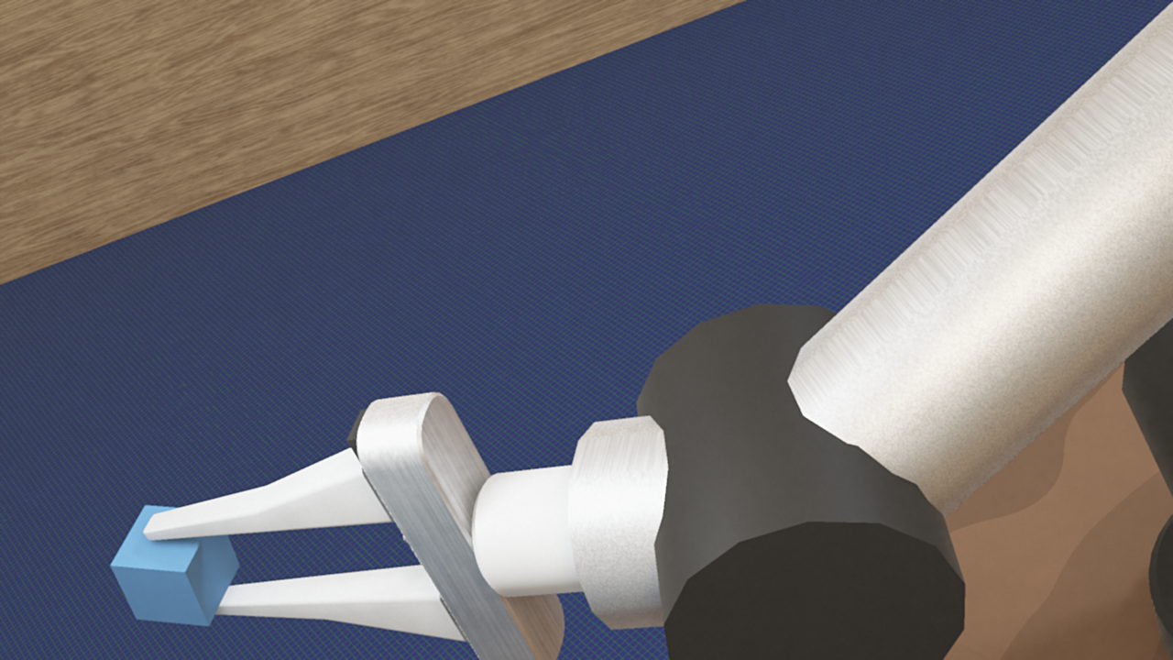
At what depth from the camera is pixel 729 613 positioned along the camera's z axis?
20.97 inches

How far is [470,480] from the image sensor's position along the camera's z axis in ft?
2.02

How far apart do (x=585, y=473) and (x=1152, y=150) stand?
0.22m

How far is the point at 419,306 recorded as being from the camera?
2.45 m

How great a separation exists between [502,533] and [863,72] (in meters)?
1.98

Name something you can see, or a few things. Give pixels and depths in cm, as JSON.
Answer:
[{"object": "cube", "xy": [174, 574], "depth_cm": 66.5}]

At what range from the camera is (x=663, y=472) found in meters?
0.56

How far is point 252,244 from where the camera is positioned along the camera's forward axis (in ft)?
9.09

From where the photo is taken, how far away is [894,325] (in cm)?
53.9

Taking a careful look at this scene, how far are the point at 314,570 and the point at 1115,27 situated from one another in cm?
135.5

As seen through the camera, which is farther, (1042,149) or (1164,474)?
(1164,474)

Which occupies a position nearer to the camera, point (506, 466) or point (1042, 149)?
point (1042, 149)

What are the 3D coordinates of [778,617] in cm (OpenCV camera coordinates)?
(6.4, 9.5, 53.5)

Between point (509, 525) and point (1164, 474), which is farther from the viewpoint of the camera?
point (1164, 474)

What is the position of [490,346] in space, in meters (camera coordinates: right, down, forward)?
(-0.137, 0.024, 2.312)

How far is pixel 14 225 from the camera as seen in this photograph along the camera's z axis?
2.93 metres

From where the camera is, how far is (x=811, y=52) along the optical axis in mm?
2561

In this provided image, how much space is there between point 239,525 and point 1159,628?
427 mm
